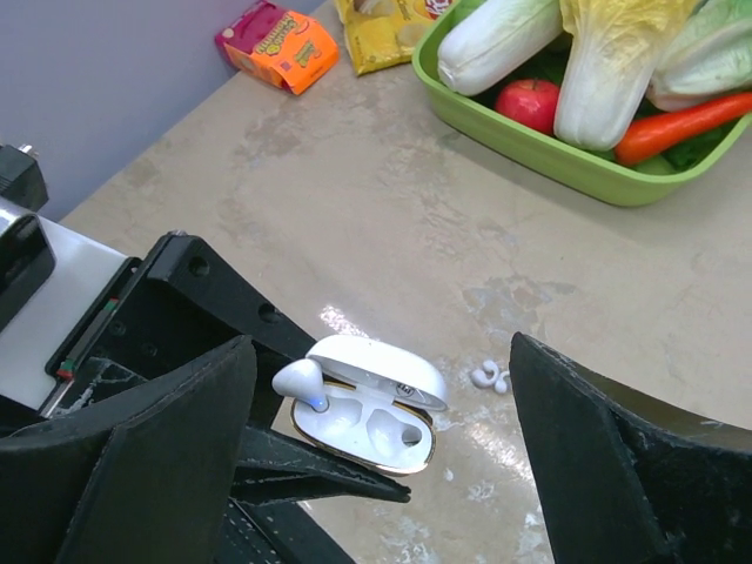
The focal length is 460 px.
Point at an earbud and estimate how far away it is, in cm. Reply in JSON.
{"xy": [299, 381], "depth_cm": 16.0}
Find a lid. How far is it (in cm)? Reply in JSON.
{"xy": [358, 361], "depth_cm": 15.9}
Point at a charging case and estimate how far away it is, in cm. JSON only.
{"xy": [382, 388], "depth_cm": 16.8}
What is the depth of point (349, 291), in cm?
51.0
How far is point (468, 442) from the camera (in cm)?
42.7
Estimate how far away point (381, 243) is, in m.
0.532
